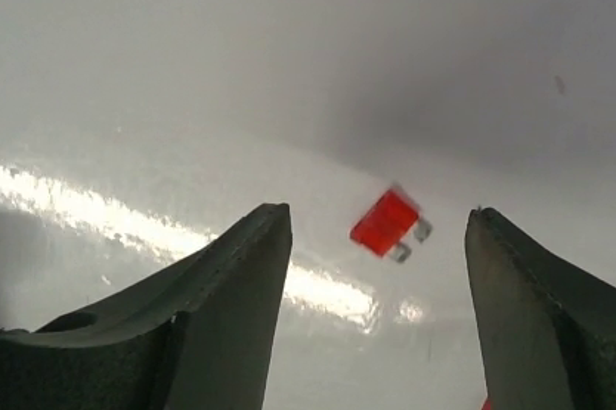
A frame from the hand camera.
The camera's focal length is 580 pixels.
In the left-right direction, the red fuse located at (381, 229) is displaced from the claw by 4 millimetres right.
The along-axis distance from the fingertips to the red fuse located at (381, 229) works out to 12 millimetres.
